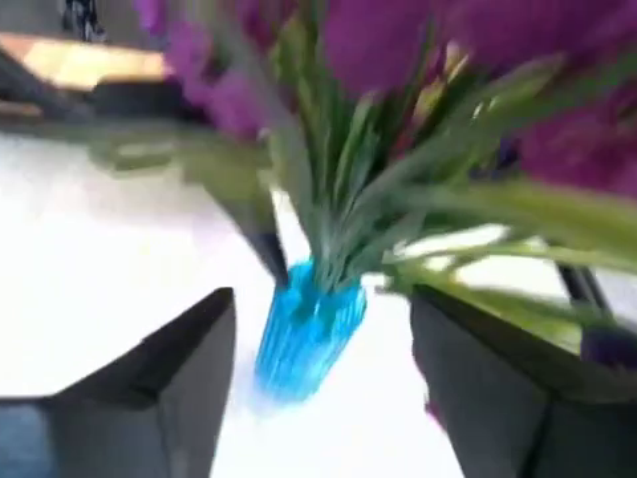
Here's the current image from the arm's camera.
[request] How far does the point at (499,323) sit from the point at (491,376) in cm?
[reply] ~1.5 cm.
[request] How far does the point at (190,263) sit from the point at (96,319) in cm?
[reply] ~8.9 cm.
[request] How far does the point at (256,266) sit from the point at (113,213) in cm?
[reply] ~14.6 cm.
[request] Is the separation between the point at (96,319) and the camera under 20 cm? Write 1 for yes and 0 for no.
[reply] 0
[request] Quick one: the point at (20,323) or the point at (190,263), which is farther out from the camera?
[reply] The point at (190,263).
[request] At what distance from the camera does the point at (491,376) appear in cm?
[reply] ~7.5 cm.
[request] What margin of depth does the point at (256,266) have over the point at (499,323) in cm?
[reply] ~29.6 cm.
